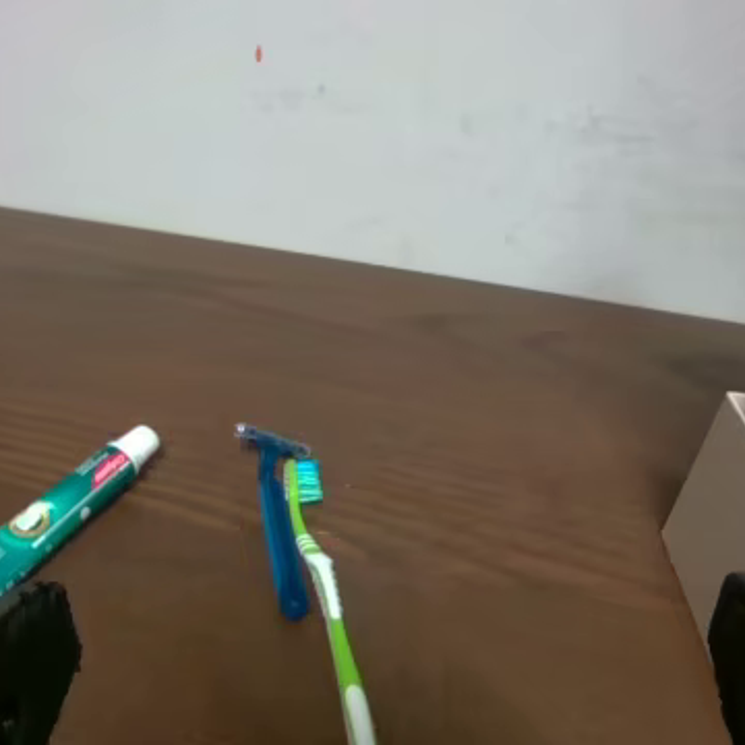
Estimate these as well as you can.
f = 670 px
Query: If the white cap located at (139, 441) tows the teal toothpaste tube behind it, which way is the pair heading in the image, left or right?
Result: Right
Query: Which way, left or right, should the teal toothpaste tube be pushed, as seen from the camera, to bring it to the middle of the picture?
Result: Right
